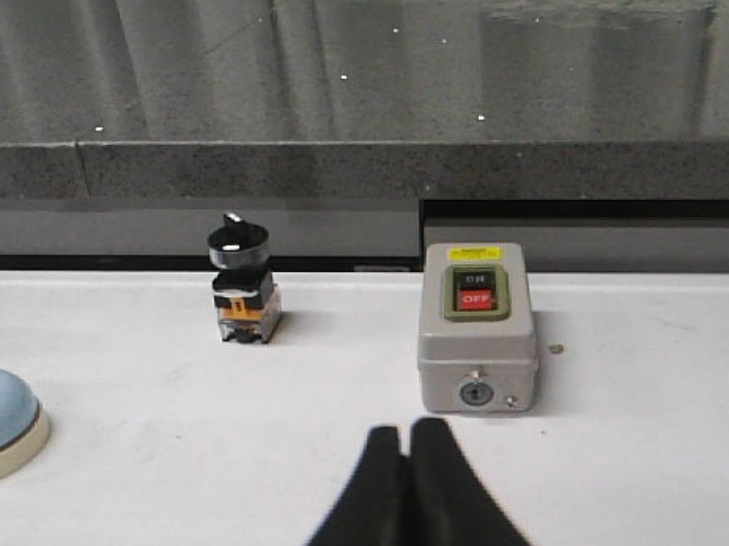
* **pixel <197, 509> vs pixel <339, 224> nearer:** Pixel <197, 509>.
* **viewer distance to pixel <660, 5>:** 0.831 metres.
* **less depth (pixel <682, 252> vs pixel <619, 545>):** Pixel <619, 545>.
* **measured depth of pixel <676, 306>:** 0.466 metres.
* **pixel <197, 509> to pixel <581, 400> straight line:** 0.195 metres.
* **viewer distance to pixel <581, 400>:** 0.394 metres.
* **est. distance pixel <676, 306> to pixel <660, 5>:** 0.497 metres.
